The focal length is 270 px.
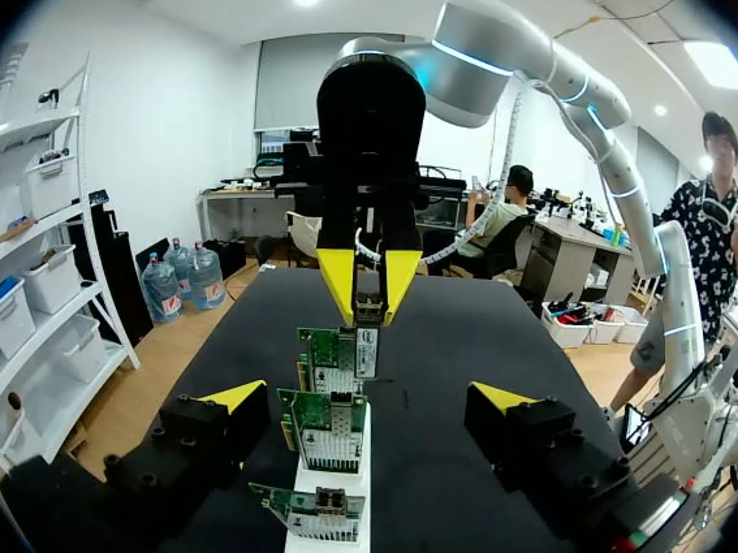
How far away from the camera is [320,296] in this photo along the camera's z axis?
0.60 metres

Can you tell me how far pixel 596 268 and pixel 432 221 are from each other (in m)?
1.70

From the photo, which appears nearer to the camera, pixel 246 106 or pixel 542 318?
pixel 542 318

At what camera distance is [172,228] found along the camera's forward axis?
6.644 ft

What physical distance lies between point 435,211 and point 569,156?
6.302ft

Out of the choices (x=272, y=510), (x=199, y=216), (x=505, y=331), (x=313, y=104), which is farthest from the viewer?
(x=313, y=104)

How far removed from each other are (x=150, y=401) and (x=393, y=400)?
1398 mm

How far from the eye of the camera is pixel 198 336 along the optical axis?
4.940 ft

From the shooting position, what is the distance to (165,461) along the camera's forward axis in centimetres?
4.4

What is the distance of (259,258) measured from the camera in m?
1.36

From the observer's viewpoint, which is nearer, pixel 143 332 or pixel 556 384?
pixel 556 384

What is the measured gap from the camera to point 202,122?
2071 mm

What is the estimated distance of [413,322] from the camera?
1.727 ft

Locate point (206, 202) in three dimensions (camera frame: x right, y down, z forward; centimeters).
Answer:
(-166.4, -77.6, 238.6)

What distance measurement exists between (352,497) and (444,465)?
0.20 metres

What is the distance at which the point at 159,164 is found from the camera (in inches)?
66.29

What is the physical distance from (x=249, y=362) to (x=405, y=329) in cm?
28.3

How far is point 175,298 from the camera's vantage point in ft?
5.29

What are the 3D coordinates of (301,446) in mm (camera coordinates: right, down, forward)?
(-58, 147, 198)

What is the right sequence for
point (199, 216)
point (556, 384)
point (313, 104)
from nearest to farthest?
point (556, 384) → point (199, 216) → point (313, 104)

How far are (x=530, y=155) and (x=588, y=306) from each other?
1.88m

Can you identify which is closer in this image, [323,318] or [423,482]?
[423,482]

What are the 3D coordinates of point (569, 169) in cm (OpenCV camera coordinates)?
(241.9, -131.3, 247.4)
